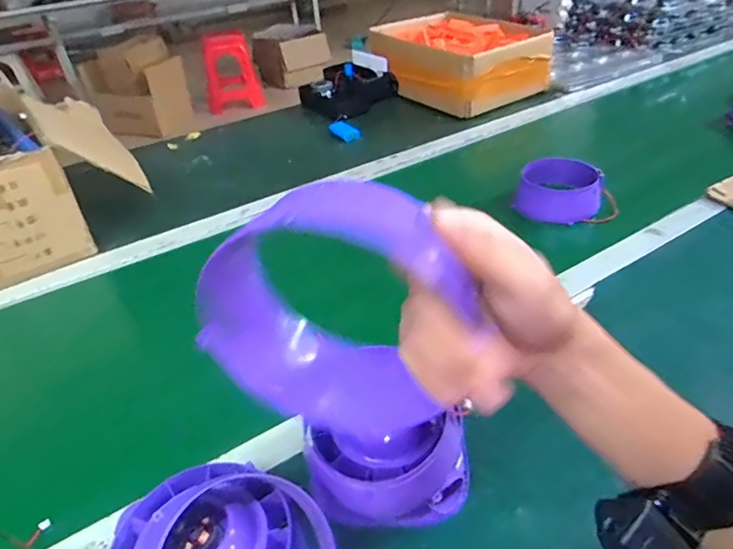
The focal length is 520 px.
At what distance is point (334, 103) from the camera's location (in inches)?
45.34

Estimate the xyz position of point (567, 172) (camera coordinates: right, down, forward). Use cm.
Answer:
(30.5, -15.6, 78.1)

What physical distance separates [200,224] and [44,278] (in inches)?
9.08

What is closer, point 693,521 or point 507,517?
point 693,521

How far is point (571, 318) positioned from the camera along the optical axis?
0.882 ft

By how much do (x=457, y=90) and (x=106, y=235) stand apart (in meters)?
0.736

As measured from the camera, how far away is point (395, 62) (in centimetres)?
113.9

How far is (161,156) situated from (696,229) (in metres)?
0.941

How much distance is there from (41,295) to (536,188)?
2.313ft

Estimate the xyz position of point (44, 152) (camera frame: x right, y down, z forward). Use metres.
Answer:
(-0.421, -0.160, 0.680)

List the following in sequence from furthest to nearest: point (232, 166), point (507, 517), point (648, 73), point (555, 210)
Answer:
point (648, 73) → point (232, 166) → point (555, 210) → point (507, 517)

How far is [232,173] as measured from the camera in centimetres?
97.5

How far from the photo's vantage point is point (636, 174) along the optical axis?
57.74 inches

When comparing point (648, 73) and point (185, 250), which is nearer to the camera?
point (185, 250)

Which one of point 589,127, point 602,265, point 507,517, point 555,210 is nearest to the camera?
point 507,517

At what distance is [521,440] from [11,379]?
0.643 meters

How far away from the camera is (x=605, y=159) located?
1.500 m

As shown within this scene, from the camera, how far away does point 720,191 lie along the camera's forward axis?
0.749 metres

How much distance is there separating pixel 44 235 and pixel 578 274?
711 millimetres

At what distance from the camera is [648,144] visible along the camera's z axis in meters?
1.385

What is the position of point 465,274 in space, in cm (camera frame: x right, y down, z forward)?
(4.3, 0.0, 22.3)

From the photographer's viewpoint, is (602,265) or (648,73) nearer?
(602,265)

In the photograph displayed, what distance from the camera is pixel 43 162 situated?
0.681m
